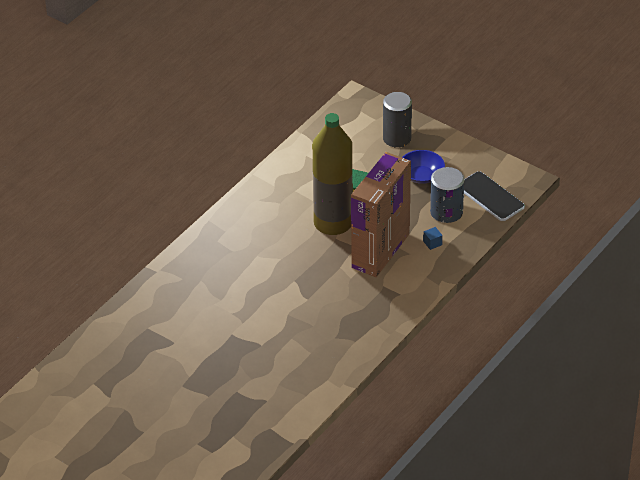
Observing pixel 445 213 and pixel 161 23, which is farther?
pixel 161 23

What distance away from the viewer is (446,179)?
5.015 meters

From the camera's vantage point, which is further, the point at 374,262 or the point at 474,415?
the point at 374,262

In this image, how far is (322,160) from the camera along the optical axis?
192.92 inches

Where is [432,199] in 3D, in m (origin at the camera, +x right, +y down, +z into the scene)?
(0.251, -0.090, 5.047)

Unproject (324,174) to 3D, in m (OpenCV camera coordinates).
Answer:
(0.010, -0.143, 4.927)

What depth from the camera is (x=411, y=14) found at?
7.042m

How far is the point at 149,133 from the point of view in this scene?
6.662m

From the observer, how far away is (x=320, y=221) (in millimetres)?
5036

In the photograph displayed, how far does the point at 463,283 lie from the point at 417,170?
0.354 m

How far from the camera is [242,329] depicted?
4.849 metres

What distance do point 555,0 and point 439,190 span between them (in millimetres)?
2225

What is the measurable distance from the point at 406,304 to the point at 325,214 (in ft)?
0.942

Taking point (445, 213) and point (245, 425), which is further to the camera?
point (445, 213)

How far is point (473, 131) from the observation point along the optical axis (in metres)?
6.651

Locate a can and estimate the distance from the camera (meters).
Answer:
(397, 119), 5.187 meters

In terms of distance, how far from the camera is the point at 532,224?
636.9 cm

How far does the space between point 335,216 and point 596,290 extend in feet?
1.961
